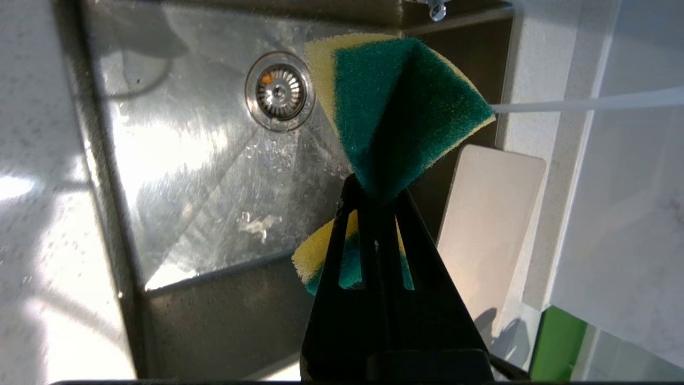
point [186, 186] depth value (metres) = 0.468
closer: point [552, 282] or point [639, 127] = point [639, 127]
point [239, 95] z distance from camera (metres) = 0.483
